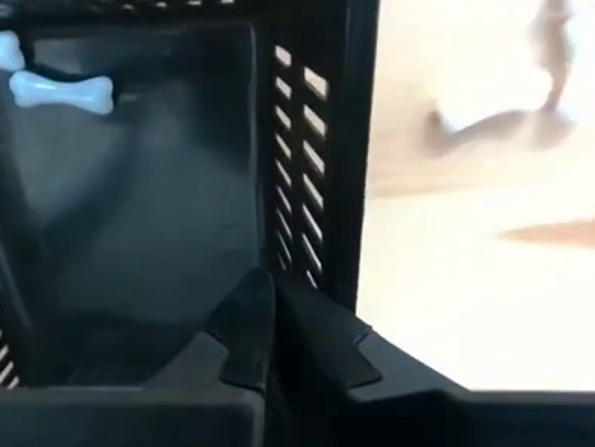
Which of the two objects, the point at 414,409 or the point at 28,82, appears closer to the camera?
the point at 414,409

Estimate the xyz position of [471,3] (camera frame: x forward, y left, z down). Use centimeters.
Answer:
(12.0, -4.1, -5.2)

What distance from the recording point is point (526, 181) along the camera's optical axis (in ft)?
0.484

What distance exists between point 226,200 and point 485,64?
7.4cm

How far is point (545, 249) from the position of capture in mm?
161

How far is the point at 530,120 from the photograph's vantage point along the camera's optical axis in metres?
0.138

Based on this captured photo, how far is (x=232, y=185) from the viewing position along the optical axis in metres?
0.132

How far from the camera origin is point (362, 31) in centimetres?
7.5

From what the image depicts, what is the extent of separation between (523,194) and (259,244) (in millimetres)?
77

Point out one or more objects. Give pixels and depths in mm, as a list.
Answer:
- black tray [124, 205]: 130 mm

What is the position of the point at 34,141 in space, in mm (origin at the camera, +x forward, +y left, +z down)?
(117, 67, -21)

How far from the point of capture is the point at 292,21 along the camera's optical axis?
0.096m

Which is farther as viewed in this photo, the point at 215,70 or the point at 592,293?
the point at 592,293

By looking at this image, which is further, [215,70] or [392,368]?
[215,70]

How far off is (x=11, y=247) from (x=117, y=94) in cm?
5.6

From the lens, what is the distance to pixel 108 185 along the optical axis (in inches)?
4.99

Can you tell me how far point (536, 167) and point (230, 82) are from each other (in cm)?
8.9

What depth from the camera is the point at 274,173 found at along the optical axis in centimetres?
12.7
